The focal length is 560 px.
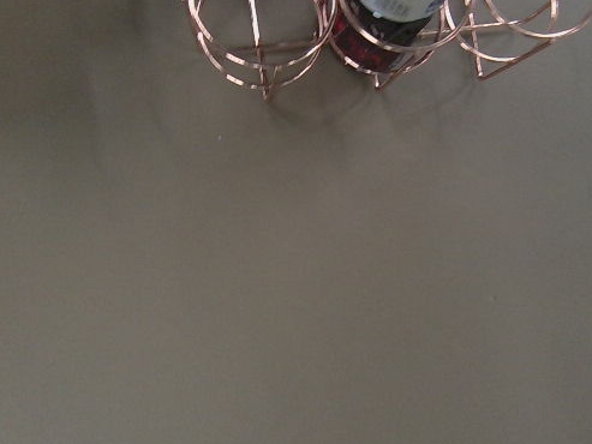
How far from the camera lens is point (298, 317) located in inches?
18.25

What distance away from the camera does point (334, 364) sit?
0.464 m

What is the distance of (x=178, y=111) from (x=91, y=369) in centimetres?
21.5

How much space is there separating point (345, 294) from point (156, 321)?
0.502ft

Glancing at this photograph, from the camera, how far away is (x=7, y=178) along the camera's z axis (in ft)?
1.466

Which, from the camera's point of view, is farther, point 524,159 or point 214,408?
point 524,159

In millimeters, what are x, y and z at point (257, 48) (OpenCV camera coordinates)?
(-32, -146, 469)

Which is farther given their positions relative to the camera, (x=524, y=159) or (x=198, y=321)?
(x=524, y=159)

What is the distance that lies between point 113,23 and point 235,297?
0.246 meters

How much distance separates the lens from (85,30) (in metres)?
0.459

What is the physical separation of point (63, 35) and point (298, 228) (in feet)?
0.809

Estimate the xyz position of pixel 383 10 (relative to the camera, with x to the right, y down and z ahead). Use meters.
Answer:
(0.057, -0.137, 0.354)

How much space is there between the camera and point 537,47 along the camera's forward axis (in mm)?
487

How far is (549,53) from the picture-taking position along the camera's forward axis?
1.639ft

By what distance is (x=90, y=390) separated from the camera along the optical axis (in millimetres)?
445

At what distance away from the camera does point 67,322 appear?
44.6 cm

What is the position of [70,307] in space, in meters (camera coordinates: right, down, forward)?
(-0.175, 0.066, 0.447)

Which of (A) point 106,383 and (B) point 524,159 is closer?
(A) point 106,383

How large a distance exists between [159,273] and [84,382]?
9.9cm

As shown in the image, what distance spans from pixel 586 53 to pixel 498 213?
0.177 meters

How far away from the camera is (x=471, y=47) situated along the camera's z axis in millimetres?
485
